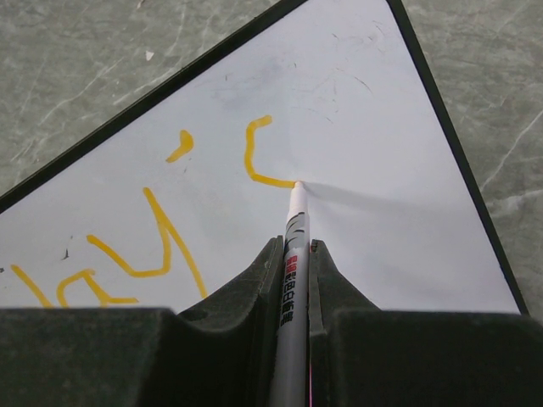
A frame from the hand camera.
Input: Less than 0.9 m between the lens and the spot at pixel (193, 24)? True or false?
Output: True.
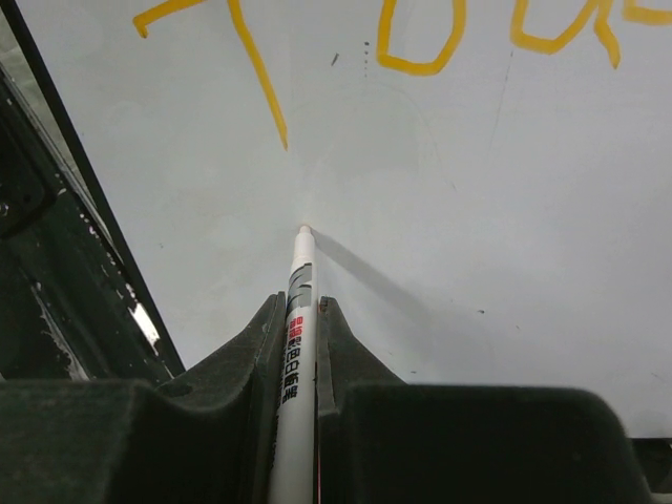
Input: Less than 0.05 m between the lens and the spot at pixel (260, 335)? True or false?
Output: False.
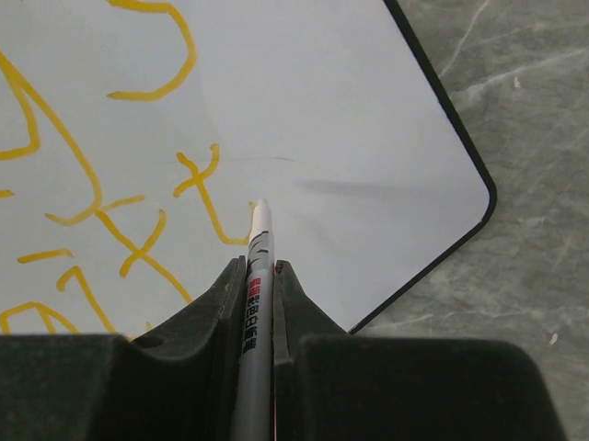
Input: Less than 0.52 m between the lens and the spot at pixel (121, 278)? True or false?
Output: True.
